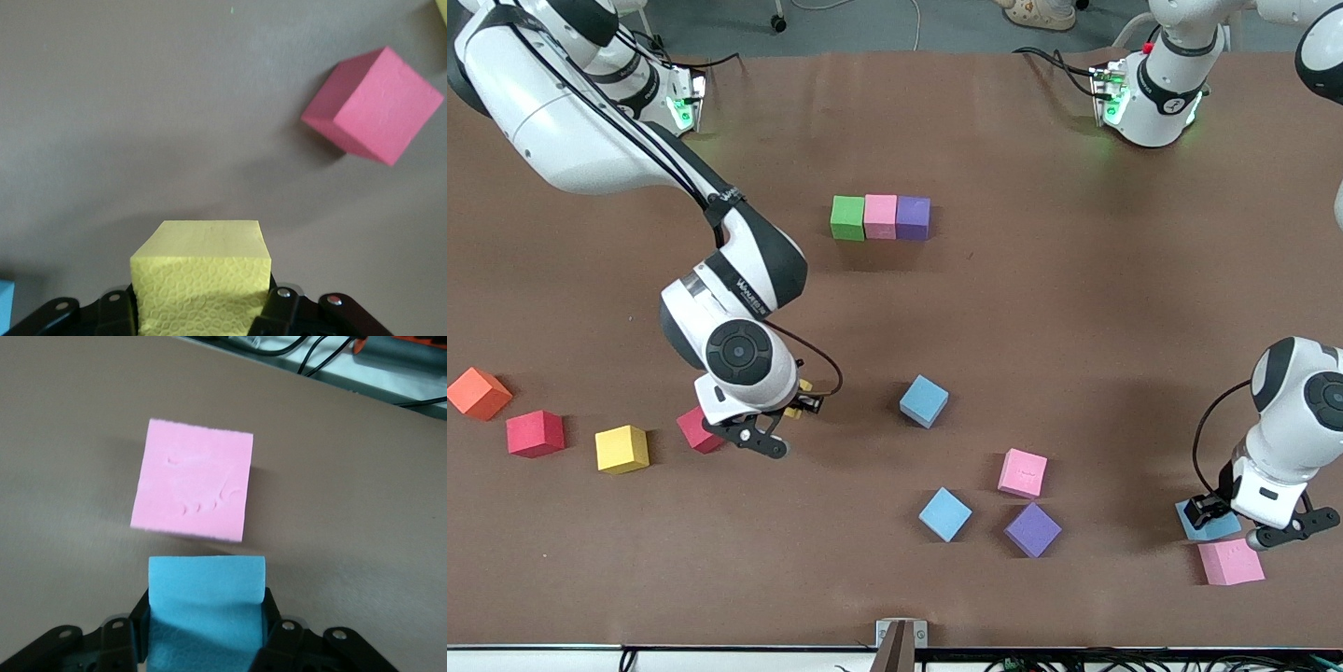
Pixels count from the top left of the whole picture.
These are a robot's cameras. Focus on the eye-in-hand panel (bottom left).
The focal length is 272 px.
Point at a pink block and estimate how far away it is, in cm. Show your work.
Pixel: (193, 481)
Endpoints: (140, 472), (247, 489)
Span in the image = √((247 − 140)² + (489 − 472)²) = 108 px
Actual span ≈ 6.1 cm
Distance from the camera = focal length × actual span ÷ span in the image = 272 × 6.1 ÷ 108 = 15.4 cm
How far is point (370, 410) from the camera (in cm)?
23.1
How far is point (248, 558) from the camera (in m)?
0.133
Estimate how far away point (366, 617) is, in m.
0.205
